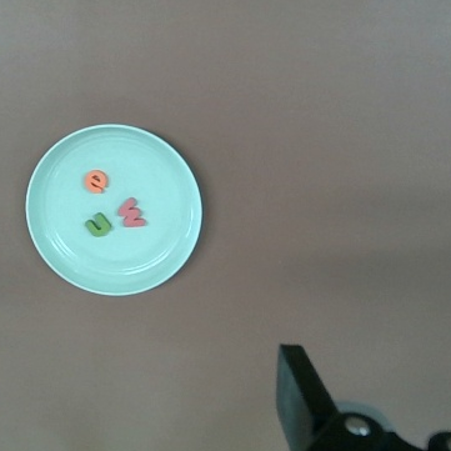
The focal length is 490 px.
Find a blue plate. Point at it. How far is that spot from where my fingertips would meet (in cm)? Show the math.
Where the fingertips would meet: at (139, 355), depth ≈ 16.4 cm
Blue plate: at (125, 261), depth ≈ 57.7 cm
Ahead = object depth - fingertip depth = 57.7 - 16.4 = 41.3 cm
Right of the fingertips ≈ -4.4 cm
Down from the fingertips ≈ 3.8 cm
Straight-line distance = √(ahead² + right² + down²) = √(41.3² + (-4.4)² + 3.8²) = 41.7 cm
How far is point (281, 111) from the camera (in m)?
0.537
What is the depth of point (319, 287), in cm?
57.3
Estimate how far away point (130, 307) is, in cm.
59.2
